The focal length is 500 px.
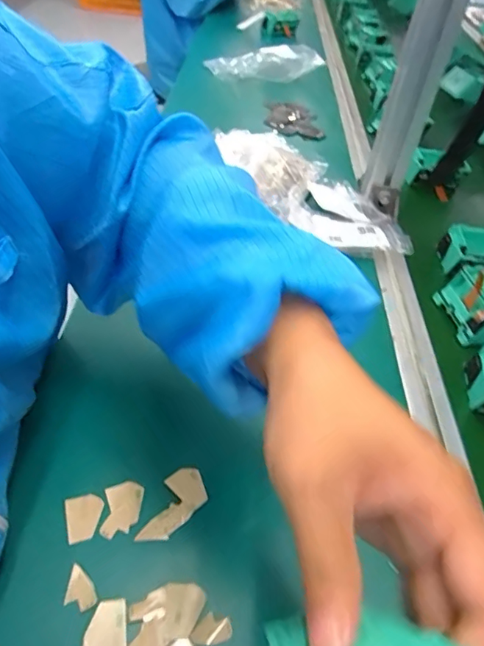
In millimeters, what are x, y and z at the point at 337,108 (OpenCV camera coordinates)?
(175, -391, 908)

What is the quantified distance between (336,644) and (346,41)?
1.35m

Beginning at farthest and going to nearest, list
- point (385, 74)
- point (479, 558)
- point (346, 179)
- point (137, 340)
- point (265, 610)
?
point (385, 74) → point (346, 179) → point (137, 340) → point (265, 610) → point (479, 558)

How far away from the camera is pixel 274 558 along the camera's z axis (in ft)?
1.01

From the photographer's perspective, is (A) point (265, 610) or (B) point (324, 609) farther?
(A) point (265, 610)

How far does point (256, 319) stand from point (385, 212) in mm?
443

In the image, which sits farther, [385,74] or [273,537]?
[385,74]

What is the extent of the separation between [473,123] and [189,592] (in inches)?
16.11

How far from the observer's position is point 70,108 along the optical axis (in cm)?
26.7

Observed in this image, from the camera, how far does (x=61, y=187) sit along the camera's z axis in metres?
0.29

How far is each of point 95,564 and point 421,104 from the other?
0.54 meters

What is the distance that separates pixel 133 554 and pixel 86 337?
19.0cm

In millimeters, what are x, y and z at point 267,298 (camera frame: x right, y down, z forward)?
(11, -11, 217)

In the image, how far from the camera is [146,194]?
0.30 meters

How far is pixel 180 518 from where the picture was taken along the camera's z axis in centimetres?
32.6

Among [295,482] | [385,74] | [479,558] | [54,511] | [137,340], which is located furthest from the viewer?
[385,74]

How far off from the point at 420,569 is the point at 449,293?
38.4 centimetres

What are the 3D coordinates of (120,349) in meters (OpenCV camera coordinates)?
(-0.104, 0.023, 0.427)

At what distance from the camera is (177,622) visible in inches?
11.18

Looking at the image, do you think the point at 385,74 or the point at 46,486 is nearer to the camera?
the point at 46,486

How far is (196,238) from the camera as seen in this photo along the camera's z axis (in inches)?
10.74

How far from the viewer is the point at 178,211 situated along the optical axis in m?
0.28

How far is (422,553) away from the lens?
17.7 cm
